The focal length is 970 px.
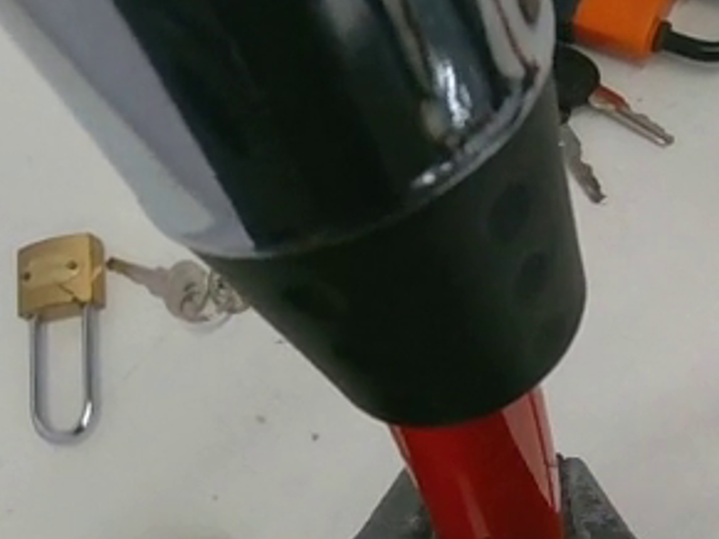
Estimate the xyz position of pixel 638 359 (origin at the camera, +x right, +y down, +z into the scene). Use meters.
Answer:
(0.087, 0.028, 0.292)

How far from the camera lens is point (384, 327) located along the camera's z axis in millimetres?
74

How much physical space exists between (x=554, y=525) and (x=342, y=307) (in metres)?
0.043

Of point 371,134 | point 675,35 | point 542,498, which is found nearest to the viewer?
point 371,134

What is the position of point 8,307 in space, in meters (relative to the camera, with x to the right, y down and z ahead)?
(-0.127, 0.015, 0.377)

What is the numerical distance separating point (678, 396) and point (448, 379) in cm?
22.6

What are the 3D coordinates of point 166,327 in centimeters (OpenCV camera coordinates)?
(-6.6, 2.1, 35.2)

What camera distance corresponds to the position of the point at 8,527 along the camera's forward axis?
34.7 centimetres

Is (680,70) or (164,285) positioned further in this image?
(164,285)

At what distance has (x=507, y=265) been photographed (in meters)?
0.073

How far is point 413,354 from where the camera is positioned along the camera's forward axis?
0.077 meters

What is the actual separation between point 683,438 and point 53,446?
215mm

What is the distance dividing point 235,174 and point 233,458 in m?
0.275

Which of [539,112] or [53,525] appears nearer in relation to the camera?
[539,112]

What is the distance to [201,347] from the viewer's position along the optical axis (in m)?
0.345

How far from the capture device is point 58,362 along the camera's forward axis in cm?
36.1

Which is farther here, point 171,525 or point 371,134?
point 171,525

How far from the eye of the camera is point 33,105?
404mm

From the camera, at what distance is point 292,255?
2.68 inches

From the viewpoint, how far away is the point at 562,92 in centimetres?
32.0

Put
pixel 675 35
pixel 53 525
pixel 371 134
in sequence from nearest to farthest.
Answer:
pixel 371 134
pixel 675 35
pixel 53 525

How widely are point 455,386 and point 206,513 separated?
26.0 centimetres
